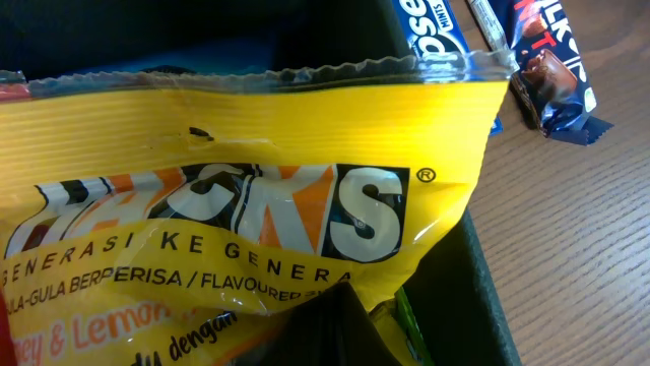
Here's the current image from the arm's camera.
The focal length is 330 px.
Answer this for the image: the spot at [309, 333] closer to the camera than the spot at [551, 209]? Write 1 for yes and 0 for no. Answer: 1
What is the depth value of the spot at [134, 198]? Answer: 0.072 m.
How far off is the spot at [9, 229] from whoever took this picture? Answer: 0.072 m.
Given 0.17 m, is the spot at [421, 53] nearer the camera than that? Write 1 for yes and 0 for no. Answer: 1
